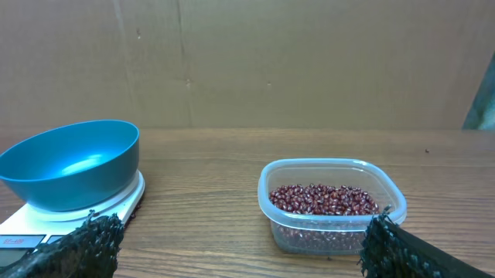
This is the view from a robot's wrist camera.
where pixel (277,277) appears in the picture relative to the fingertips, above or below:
below
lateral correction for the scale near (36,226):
left
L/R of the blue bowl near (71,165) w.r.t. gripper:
left
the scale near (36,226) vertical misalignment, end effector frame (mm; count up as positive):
-162
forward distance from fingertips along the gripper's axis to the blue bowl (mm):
268
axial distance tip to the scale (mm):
165
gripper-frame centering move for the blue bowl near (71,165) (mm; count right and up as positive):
-279, -134
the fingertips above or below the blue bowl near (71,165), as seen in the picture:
below
